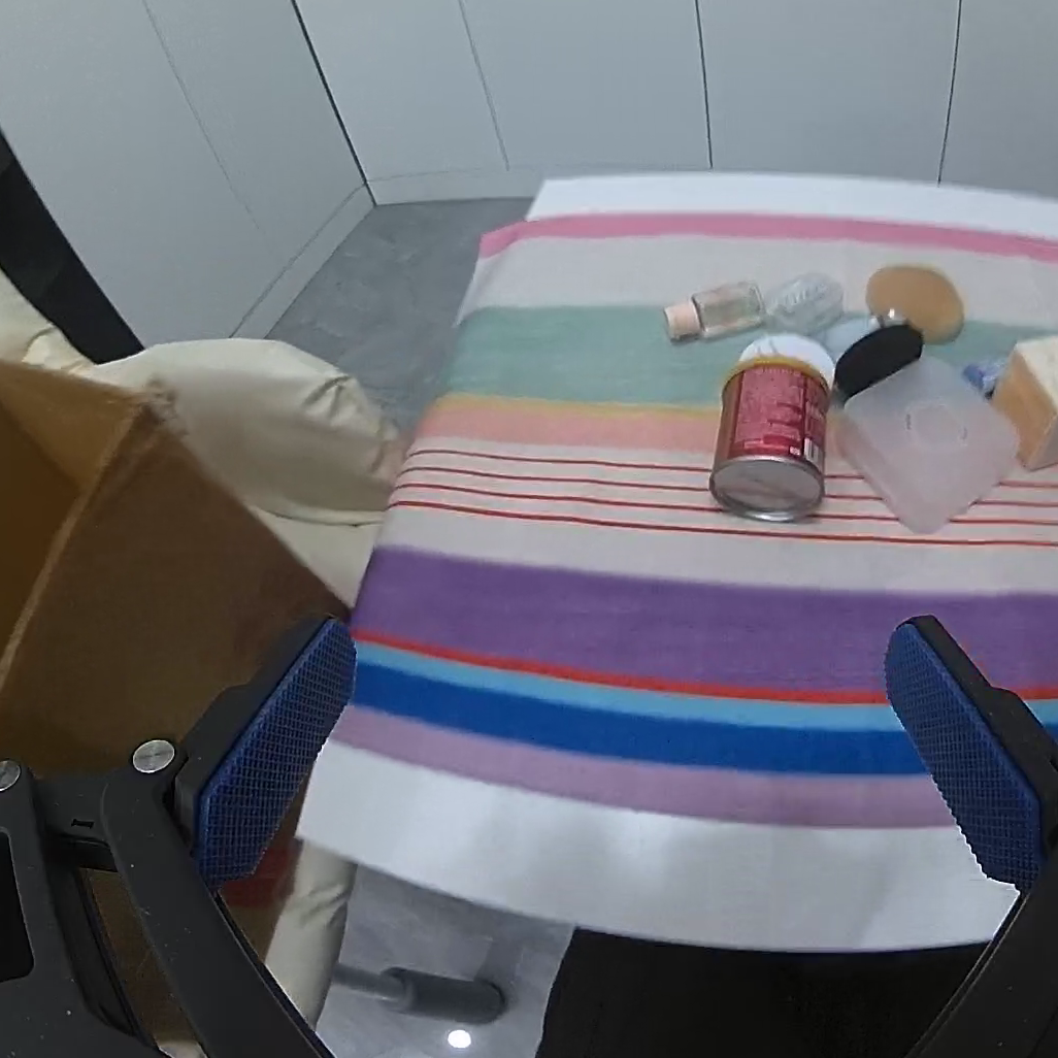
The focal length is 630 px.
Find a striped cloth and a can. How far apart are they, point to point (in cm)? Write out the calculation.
Striped cloth: pixel (567, 624), depth ≈ 29.3 cm
Can: pixel (773, 409), depth ≈ 28.8 cm
Offset across the image ≈ 14.0 cm
Depth offset = 29.3 - 28.8 = 0.5 cm
Total distance = √(offset across the image² + depth offset²) = √(14.0² + 0.5²) = 14.0 cm
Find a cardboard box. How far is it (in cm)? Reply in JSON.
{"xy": [1054, 396], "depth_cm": 26.8}
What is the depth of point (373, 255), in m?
1.377
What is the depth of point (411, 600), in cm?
31.1
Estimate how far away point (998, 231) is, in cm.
42.9
